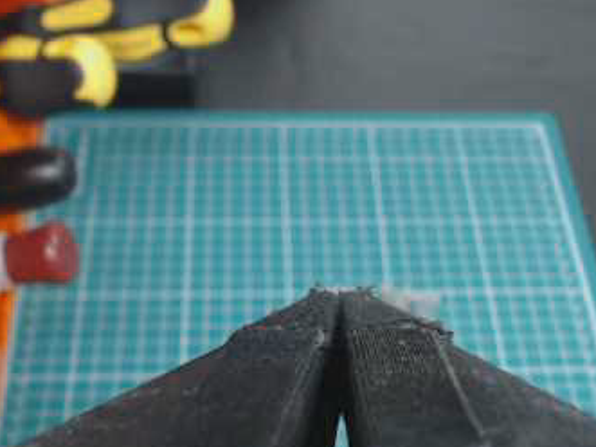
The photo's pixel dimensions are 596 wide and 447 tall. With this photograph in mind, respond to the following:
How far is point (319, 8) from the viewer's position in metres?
0.736

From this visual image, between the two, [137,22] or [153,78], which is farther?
[153,78]

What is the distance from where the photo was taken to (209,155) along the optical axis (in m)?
0.632

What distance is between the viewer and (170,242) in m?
0.583

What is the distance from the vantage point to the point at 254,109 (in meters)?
0.662

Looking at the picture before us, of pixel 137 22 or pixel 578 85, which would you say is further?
pixel 578 85

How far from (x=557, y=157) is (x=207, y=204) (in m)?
0.197

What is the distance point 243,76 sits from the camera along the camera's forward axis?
0.683 meters

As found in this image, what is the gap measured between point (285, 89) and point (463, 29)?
13.0 cm

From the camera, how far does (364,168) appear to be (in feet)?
2.058

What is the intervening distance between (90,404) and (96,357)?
0.027 metres

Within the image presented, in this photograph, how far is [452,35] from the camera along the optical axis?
0.719 metres

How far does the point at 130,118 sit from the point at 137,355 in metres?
0.172

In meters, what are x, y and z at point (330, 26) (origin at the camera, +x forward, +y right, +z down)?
(0.721, 0.020, -0.123)

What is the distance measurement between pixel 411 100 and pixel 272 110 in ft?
0.268

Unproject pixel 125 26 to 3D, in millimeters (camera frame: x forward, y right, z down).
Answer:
(416, -62, -70)

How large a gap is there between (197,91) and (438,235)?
17.4cm

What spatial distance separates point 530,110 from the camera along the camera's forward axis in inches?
26.30

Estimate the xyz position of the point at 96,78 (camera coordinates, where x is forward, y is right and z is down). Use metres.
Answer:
(0.395, -0.068, -0.049)

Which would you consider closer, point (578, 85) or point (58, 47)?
point (58, 47)

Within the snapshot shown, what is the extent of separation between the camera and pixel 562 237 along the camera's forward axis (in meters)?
0.593
